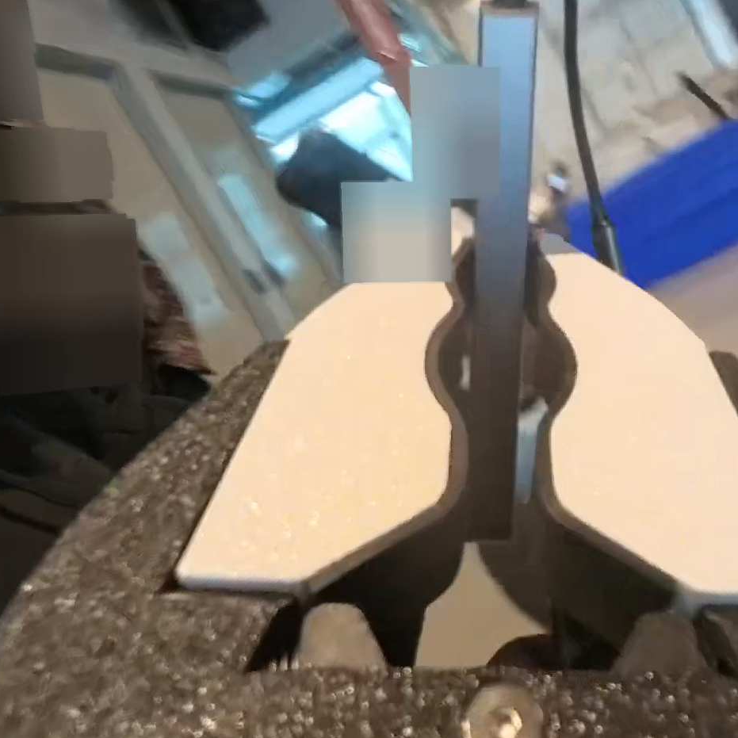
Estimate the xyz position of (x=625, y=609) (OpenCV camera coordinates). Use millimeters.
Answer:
(28, 26, 69)

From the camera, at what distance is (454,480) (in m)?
0.07

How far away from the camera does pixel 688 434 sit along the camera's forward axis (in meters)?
0.07

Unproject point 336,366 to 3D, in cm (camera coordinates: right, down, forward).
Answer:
(-0.3, -0.1, 9.1)

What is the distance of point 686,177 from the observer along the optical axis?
56.1 centimetres

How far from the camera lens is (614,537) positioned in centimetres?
6.6

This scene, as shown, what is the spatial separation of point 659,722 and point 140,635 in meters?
0.04

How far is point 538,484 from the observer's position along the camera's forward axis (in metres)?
0.08

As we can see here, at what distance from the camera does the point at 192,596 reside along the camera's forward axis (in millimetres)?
69

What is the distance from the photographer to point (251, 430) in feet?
0.28

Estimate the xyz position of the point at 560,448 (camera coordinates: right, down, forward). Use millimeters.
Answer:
(23, 9, 75)

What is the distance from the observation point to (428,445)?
79mm

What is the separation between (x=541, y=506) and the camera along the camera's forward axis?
72mm
